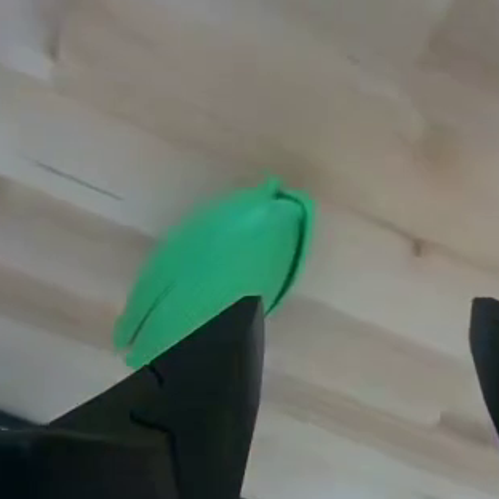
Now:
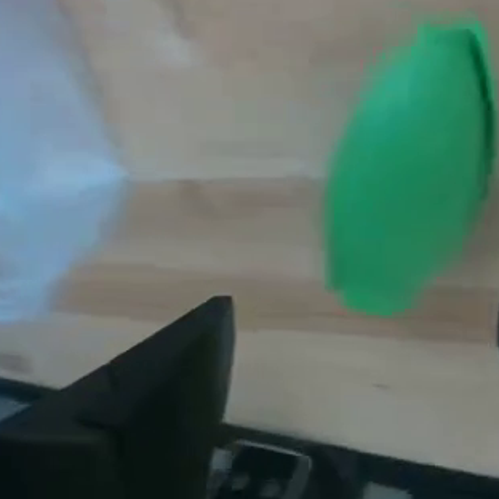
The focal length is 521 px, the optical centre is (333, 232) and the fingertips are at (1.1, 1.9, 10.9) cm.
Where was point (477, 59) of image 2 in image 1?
[301, 230]
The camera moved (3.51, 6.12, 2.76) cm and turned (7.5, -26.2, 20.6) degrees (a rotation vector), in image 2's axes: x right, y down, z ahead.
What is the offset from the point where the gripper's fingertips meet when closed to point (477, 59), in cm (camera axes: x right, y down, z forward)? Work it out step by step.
Match in image 1: (301, 230)
Lens distortion: small
With the camera's turn undone = (301, 230) rotated by (-7.5, 26.2, -20.6) degrees = (561, 268)
Parallax in y = 268 - 59 = 209 px
Pixels from centre = 268 - 232 = 36 px
Depth = (focal length * move down - pixels from centre * move ahead) / parallax = (521 * 6.12 - 36 * 2.76) / 209 = (3188.52 - 99.36) / 209 = 3089.16 / 209 = 14.8 cm
Right of the camera = (x - centre x) * depth / focal length = (477 - 333) * 14.8 / 521 = 4.1 cm
Down from the camera = (y - centre y) * depth / focal length = (59 - 232) * 14.8 / 521 = -4.9 cm
Offset = (right, down, depth) - fingertips = (4.1, -4.9, 14.8) - (1.1, 1.9, 10.9) = (3.0, -6.8, 3.9) cm
If I closed now, would that point be between the fingertips? no
